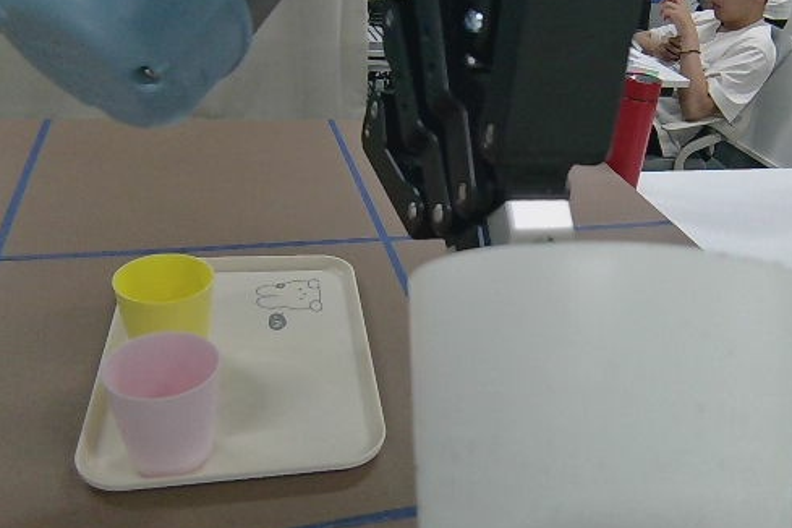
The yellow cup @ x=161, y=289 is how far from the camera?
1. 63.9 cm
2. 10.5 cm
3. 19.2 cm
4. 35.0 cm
1. 63.9 cm
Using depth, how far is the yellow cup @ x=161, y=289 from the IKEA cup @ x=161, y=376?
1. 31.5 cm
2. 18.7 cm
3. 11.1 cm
3. 11.1 cm
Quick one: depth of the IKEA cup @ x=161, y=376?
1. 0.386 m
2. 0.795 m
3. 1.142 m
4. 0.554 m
4. 0.554 m
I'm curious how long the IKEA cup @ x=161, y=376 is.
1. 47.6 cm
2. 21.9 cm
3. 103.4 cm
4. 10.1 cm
4. 10.1 cm
